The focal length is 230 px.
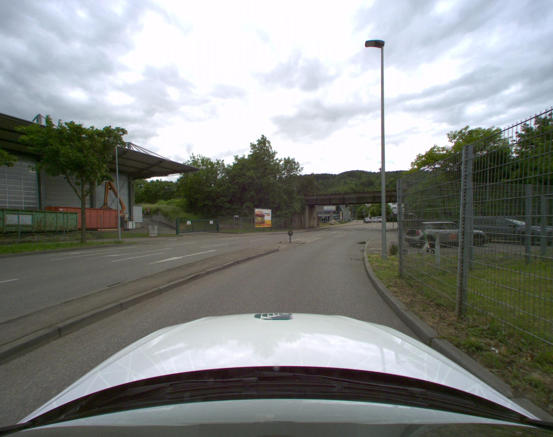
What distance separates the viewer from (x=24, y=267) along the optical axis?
319 inches

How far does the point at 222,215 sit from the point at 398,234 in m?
38.5

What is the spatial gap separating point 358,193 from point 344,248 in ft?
91.4

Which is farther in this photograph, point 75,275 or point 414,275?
point 75,275

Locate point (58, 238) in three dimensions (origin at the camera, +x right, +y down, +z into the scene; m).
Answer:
(-17.00, 1.51, 17.57)

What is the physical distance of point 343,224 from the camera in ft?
207

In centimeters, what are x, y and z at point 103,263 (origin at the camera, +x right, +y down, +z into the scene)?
(-666, 173, 873)

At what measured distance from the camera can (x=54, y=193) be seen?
26007mm

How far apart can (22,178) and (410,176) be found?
34.8 m

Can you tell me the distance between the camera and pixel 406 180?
5.55m

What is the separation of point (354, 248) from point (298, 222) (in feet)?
91.8

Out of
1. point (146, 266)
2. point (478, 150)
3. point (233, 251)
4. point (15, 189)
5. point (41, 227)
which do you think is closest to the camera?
point (478, 150)

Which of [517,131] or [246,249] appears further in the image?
[246,249]

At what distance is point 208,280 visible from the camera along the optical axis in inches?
243

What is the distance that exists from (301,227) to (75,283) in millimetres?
38208

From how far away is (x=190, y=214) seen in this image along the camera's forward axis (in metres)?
40.9

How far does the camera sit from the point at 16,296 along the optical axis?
4.79m

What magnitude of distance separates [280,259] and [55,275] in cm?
757

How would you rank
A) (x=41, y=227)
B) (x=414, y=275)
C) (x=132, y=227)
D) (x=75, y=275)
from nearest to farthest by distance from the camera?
1. (x=414, y=275)
2. (x=75, y=275)
3. (x=41, y=227)
4. (x=132, y=227)

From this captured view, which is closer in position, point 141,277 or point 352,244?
point 141,277

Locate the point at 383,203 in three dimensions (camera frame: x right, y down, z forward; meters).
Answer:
(4.00, -0.55, 8.82)

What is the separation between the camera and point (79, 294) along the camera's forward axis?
500 centimetres

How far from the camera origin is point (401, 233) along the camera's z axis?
586 centimetres
